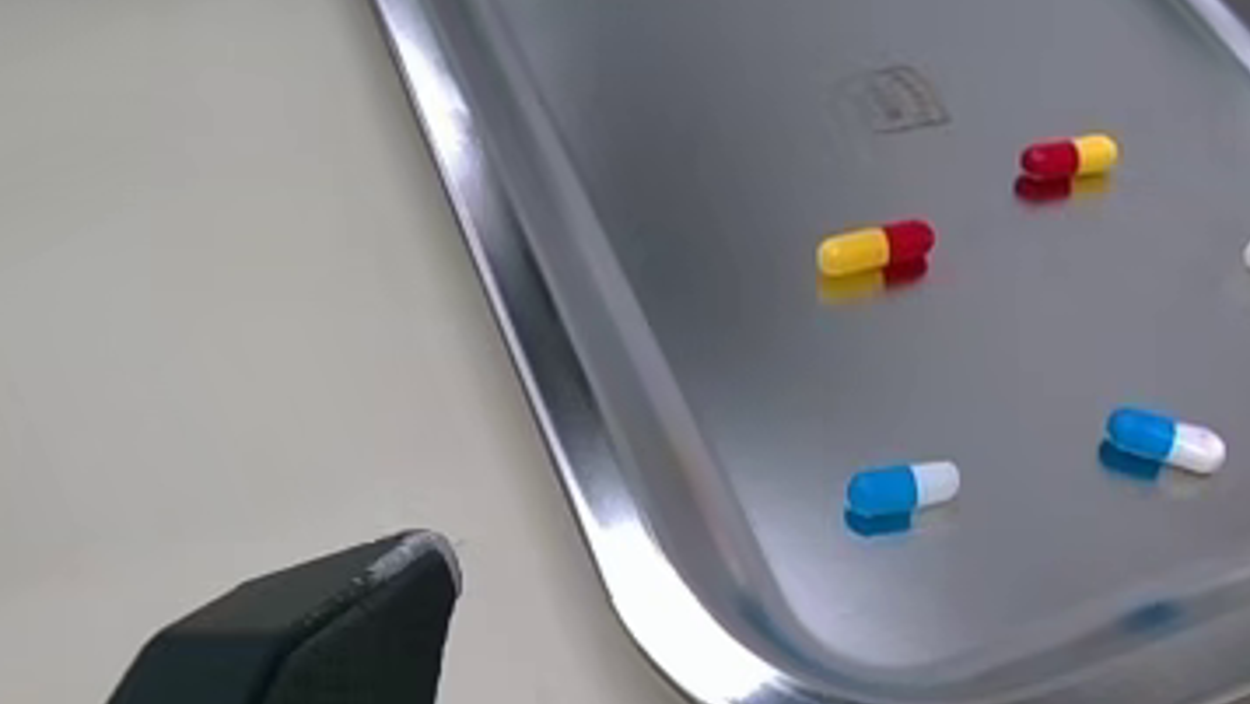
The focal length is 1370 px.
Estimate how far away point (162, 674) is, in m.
0.07
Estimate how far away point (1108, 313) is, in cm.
25.8
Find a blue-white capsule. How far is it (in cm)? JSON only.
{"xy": [1139, 432], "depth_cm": 23.2}
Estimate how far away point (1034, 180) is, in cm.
27.8
